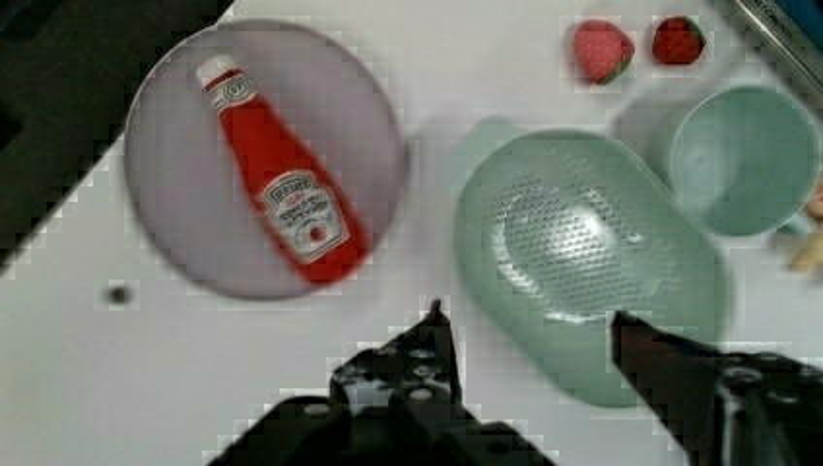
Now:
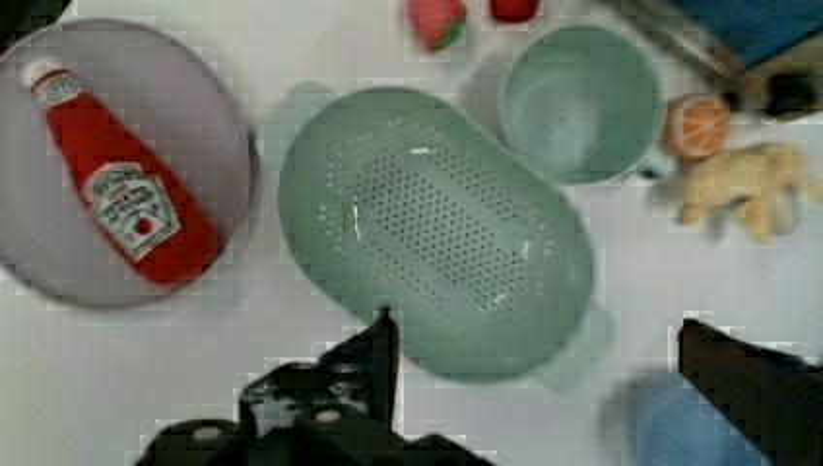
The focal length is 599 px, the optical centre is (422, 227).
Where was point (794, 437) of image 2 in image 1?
on the gripper
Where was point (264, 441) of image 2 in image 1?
on the gripper
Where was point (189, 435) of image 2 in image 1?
on the gripper
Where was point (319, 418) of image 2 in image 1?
on the gripper
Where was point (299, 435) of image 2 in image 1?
on the gripper
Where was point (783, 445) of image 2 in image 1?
on the gripper
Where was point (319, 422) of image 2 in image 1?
on the gripper
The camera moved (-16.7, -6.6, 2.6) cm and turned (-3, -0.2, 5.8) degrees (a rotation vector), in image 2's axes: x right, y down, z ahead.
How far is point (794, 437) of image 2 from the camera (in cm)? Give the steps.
Same point in image 1: it moves with the camera, so can't triangulate
Depth by eye ≈ 12.2 cm
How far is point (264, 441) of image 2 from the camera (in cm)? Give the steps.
Same point in image 1: it moves with the camera, so can't triangulate
Depth by eye ≈ 10.1 cm
